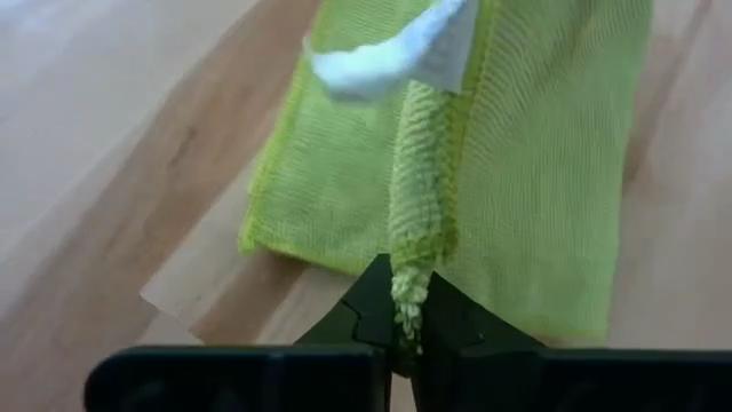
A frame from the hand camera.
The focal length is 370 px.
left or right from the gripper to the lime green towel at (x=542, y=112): Right.
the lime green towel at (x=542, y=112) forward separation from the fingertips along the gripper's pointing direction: 2.0 in.
